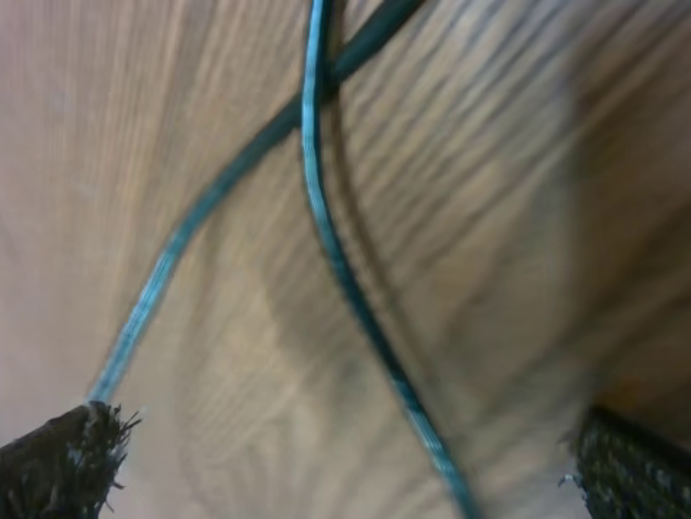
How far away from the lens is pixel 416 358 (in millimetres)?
122

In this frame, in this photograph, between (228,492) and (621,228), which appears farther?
(228,492)

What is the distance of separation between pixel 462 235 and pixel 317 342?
64 mm

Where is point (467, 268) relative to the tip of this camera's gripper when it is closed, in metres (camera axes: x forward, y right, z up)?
(0.008, 0.025, 0.032)

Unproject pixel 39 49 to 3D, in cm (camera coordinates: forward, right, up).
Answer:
(17.8, -11.6, 8.0)

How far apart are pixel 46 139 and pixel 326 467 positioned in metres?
0.180

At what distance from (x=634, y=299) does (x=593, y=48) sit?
0.044m

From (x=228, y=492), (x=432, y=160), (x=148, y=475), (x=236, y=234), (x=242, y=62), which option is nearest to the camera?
(x=432, y=160)

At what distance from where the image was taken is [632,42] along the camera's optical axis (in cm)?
6.9

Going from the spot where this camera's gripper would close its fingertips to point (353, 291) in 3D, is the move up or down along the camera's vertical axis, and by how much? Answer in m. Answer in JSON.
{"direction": "up", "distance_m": 0.026}

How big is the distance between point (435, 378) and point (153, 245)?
0.399 ft

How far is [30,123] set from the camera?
0.680ft

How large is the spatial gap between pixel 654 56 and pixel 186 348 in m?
0.187

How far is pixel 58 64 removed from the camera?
173 millimetres

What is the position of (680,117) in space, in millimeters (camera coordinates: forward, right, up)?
(69, 51, 22)

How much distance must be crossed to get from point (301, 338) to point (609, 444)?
0.090m

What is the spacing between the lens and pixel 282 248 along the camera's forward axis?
5.40 inches

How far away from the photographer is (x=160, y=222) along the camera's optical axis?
17.3cm

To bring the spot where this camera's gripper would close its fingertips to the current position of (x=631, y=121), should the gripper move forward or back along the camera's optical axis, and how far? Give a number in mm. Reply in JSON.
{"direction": "back", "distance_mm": 22}

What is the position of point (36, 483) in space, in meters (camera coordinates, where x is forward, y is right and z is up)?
(0.069, -0.046, -0.033)

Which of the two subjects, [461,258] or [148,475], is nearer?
[461,258]

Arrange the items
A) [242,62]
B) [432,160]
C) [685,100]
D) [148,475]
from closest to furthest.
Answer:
[685,100]
[432,160]
[242,62]
[148,475]

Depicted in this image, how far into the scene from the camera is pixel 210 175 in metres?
0.144

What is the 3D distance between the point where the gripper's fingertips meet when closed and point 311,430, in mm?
77

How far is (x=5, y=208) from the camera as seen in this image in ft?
0.893

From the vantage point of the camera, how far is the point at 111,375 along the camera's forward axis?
27.3 centimetres
